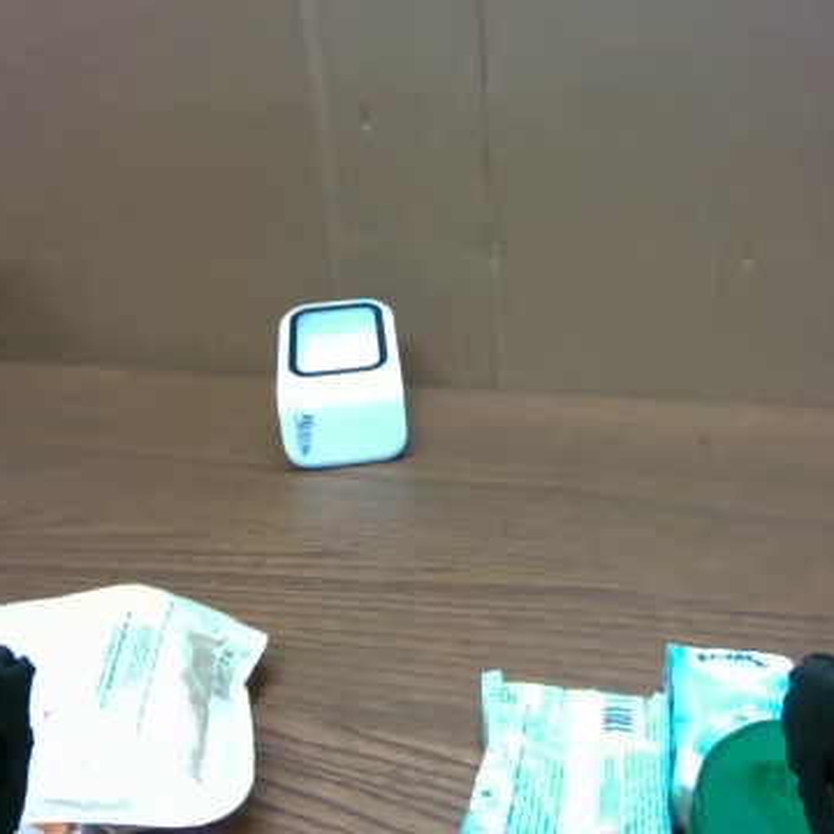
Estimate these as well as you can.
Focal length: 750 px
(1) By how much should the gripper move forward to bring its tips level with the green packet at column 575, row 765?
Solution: The approach-axis offset between the TCP and the green packet at column 575, row 765 is 124mm.
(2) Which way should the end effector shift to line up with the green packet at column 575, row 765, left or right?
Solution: For alignment with the green packet at column 575, row 765, the direction of travel is right.
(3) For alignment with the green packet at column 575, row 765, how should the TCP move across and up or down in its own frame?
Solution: The alignment correction needed for the green packet at column 575, row 765 in the gripper frame is 54mm to the right and 160mm down.
